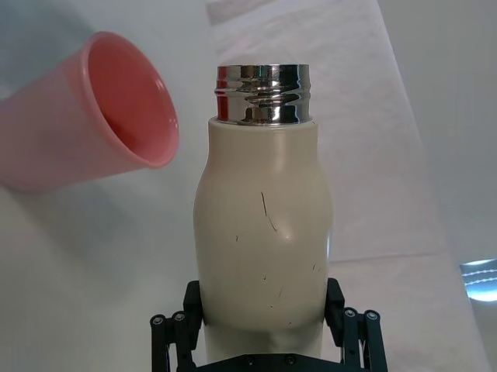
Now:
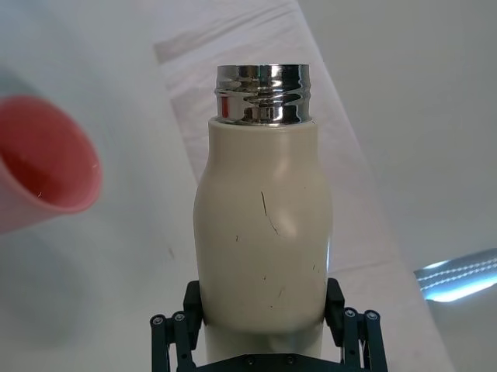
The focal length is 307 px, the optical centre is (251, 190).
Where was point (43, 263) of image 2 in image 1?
[106, 217]
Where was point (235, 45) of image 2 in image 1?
[292, 10]
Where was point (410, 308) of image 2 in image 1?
[451, 303]
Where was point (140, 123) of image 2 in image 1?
[192, 86]
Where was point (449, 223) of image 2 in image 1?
out of view
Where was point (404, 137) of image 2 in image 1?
[460, 124]
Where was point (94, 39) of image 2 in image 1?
out of view
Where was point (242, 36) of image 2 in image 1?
[300, 0]
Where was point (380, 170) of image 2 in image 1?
[429, 157]
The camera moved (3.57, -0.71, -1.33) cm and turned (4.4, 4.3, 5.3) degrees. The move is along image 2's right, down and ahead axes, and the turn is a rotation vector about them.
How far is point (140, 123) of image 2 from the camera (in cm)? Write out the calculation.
Match in image 1: (192, 86)
Lens distortion: small
Corrected for the turn = (192, 86) rotated by (-4.4, -4.3, -5.3) degrees = (161, 117)
Disparity in x = 161 - 140 = 21 px
Pixels from centre = 161 - 251 = -90 px
Depth = (focal length × move right - pixels from centre × move ahead) / disparity = (307 × 3.57 - (-90) × (-1.33)) / 21 = (1095.99 - 119.7) / 21 = 976.29 / 21 = 46.5 cm
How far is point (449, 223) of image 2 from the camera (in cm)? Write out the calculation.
Match in image 1: out of view, so can't triangulate
Estimated depth ≈ 74.1 cm
